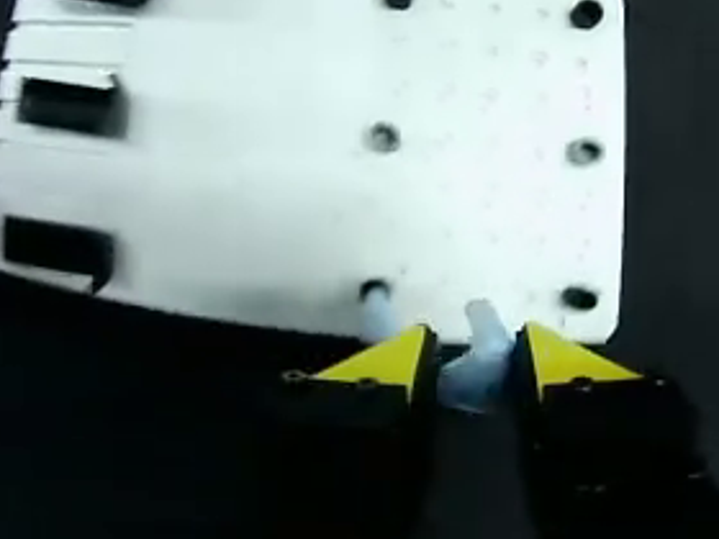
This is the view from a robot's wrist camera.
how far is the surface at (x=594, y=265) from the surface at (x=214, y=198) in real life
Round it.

16cm

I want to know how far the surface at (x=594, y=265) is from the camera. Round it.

21cm

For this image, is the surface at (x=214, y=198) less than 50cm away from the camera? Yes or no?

yes

